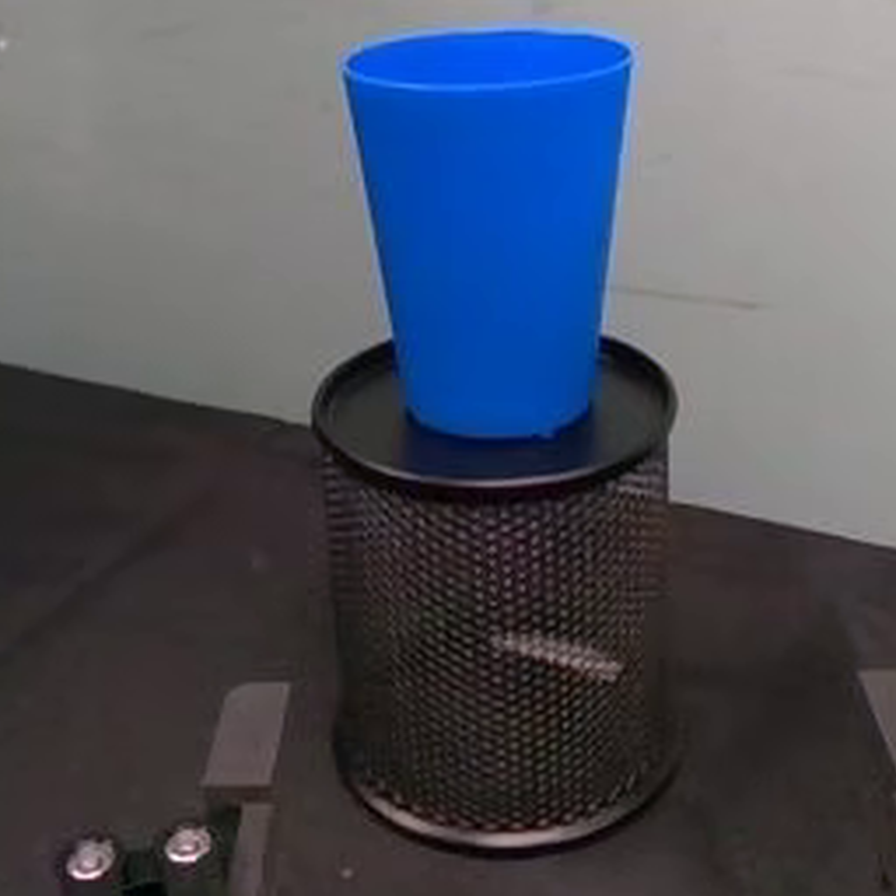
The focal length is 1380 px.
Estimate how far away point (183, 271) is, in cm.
91.7
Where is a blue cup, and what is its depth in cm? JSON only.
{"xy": [488, 127], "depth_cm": 27.1}
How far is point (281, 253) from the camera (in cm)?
87.7
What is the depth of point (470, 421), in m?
0.304
